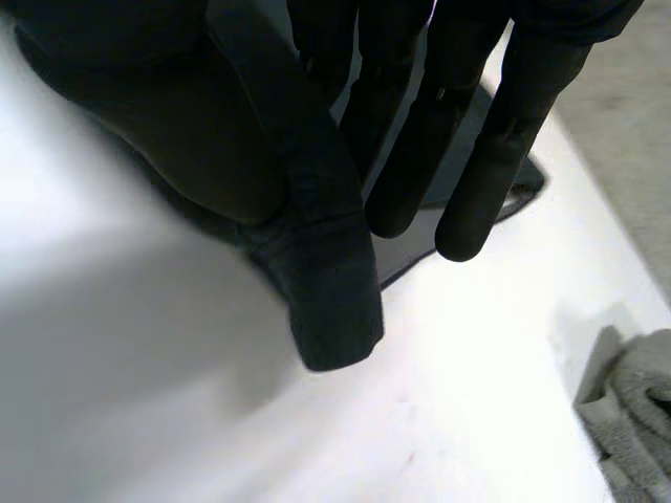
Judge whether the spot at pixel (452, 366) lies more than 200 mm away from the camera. yep
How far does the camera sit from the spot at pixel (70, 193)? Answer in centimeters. It's 18.3 cm away.
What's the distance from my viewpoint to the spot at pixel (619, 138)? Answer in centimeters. Around 61.3 cm.
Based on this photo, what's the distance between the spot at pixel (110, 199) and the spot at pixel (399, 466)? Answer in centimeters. 20.2 cm
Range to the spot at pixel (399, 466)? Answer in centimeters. Approximately 22.4 cm.
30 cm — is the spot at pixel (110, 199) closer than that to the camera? yep
